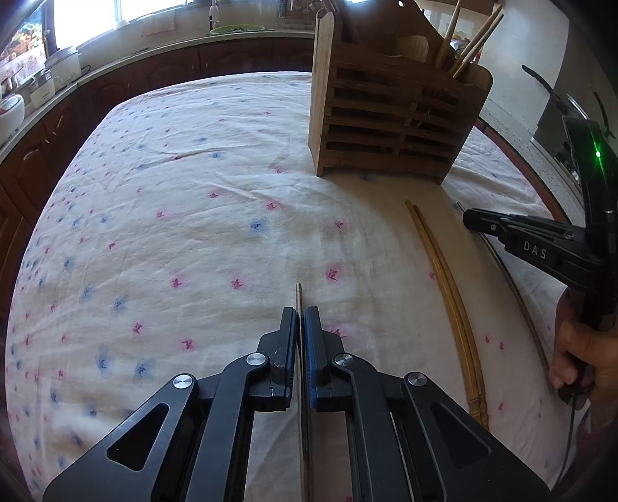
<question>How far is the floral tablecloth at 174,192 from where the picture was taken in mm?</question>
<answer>Around 175 mm</answer>
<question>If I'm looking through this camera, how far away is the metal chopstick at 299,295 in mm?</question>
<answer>Around 136 mm</answer>
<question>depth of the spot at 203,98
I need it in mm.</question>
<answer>Around 296 mm</answer>
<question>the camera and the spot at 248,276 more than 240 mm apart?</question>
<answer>No</answer>
